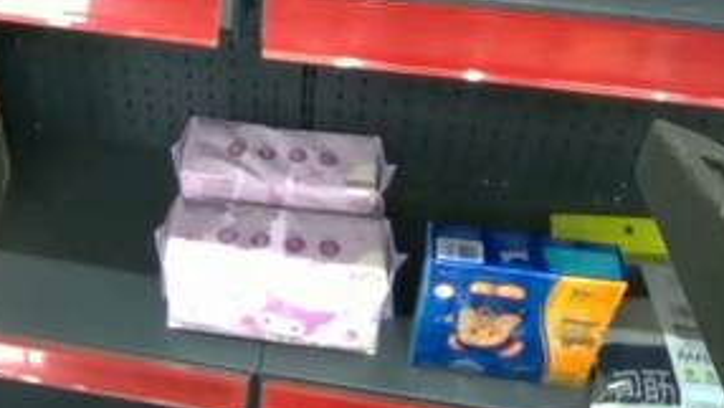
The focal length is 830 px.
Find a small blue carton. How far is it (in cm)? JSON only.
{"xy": [515, 302], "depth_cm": 69.2}
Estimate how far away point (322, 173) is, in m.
0.796
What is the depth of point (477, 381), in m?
0.749
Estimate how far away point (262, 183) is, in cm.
78.7
